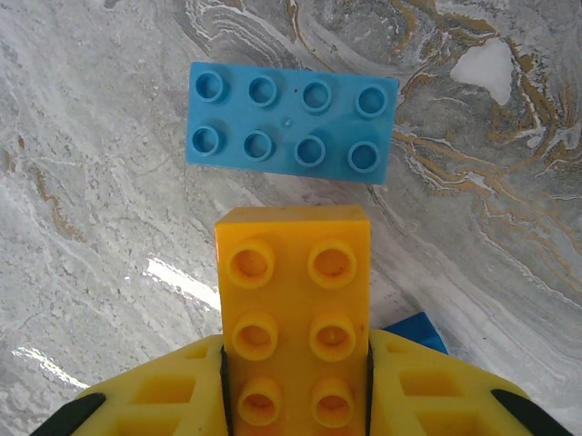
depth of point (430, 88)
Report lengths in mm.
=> Estimated at 121 mm.
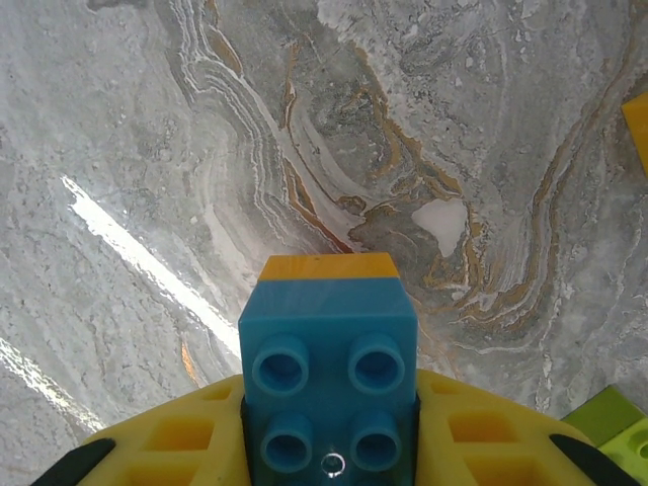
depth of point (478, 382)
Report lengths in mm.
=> Estimated at 162 mm.
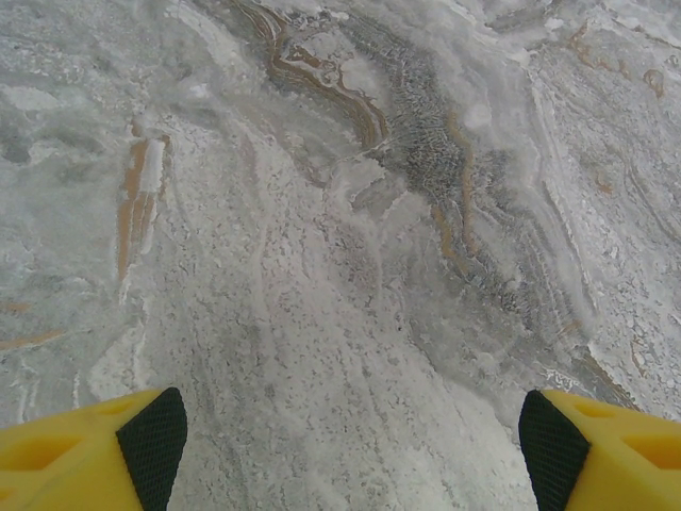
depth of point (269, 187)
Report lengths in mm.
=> Estimated at 152 mm.
